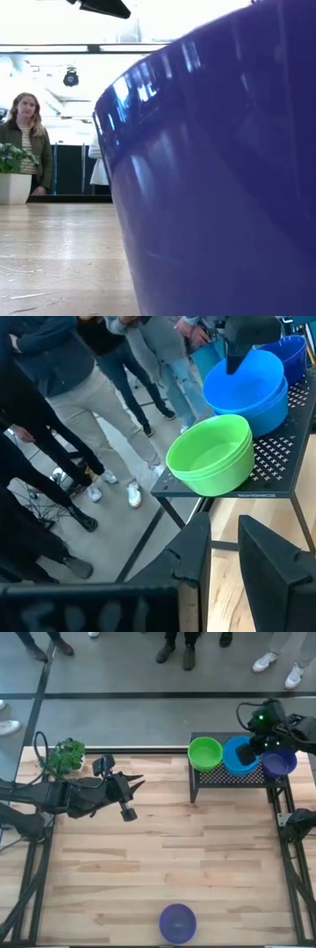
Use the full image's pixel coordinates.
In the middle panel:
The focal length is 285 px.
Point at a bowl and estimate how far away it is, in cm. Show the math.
Pixel: (244, 380)
Endpoints: (212, 407), (287, 382)
Size in pixels = sqrt((287 - 212)^2 + (407 - 382)^2) = 79 px
Physical size: about 11.7 cm
Depth = focal length * physical size / size in pixels = 285 * 11.7 / 79 = 42.2 cm
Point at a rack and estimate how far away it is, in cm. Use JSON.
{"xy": [286, 448], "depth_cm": 38.6}
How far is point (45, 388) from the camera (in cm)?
167.2
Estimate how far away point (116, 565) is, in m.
1.89
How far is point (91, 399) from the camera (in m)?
1.79
